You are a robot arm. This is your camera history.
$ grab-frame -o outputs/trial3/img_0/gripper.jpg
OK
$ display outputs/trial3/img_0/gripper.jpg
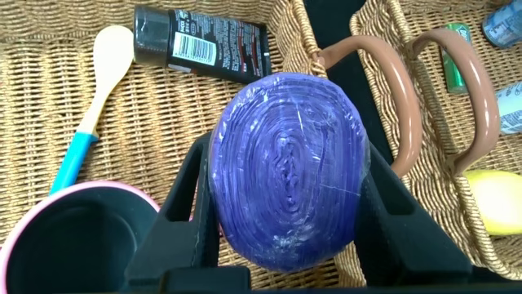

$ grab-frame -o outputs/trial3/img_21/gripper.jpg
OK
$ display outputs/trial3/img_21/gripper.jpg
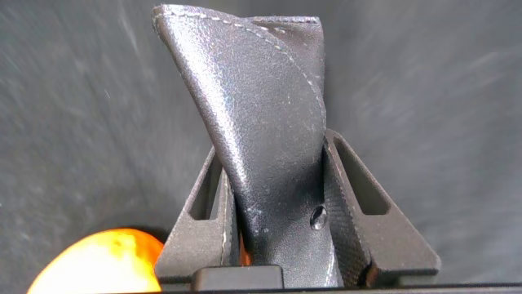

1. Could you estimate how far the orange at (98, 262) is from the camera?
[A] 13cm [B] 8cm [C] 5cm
[A] 13cm
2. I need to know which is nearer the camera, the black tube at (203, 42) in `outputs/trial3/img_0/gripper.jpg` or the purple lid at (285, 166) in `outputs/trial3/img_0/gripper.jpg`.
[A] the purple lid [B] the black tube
[A] the purple lid
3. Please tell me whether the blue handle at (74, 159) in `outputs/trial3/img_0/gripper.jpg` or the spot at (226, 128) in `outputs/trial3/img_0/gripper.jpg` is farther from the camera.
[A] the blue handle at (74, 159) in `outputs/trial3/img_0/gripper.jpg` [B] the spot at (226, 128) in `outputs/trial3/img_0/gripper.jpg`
[A] the blue handle at (74, 159) in `outputs/trial3/img_0/gripper.jpg`
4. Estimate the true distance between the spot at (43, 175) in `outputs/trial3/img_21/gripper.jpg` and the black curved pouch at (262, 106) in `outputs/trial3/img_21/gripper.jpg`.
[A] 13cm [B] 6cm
[A] 13cm
